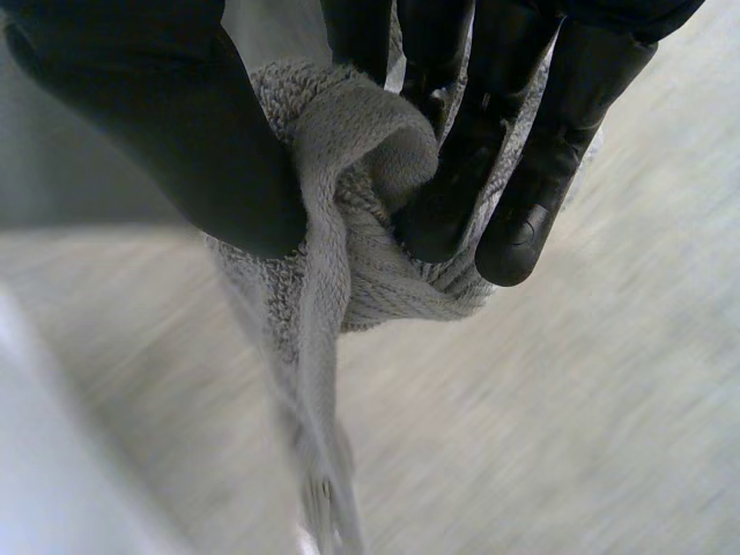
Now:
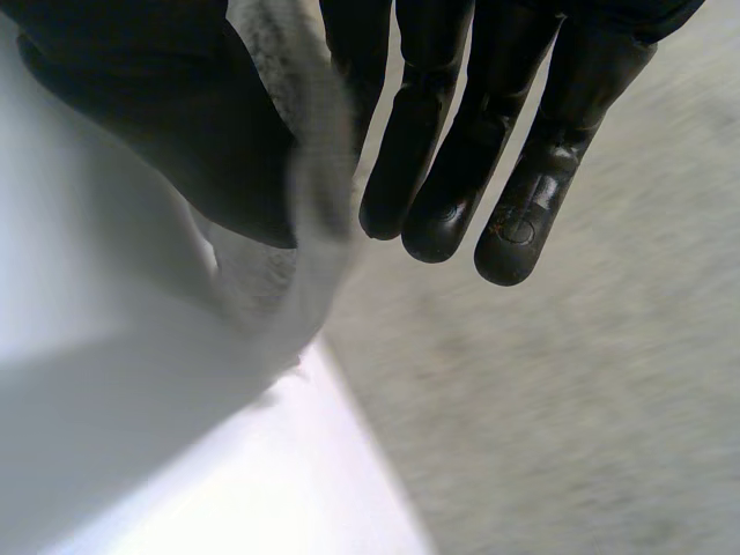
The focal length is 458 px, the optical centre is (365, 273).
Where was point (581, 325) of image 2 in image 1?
[506, 516]
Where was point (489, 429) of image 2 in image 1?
out of view
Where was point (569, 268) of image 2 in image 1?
[475, 453]
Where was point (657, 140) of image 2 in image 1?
[516, 302]
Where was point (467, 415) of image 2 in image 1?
out of view
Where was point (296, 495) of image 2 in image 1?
out of view
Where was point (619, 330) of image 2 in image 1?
[547, 511]
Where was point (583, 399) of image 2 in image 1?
out of view
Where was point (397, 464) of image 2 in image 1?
out of view
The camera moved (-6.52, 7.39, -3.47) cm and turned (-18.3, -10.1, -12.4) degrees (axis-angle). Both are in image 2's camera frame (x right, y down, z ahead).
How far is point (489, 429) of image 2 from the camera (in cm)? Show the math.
Match in image 1: out of view, so can't triangulate
Depth ≈ 58.4 cm
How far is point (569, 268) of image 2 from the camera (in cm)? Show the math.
Match in image 1: (475, 453)
Lens distortion: small
With the camera's turn undone = (475, 453) rotated by (18.3, 10.1, 12.4) degrees = (527, 331)
Shift in y = 331 - 268 = 63 px
Pixels from centre = 331 - 273 = 58 px
Depth = (focal length · move down - pixels from centre · move ahead) / shift = (458 · 7.39 - 58 · (-3.47)) / 63 = (3384.62 - (-201.26)) / 63 = 3585.88 / 63 = 56.9 cm
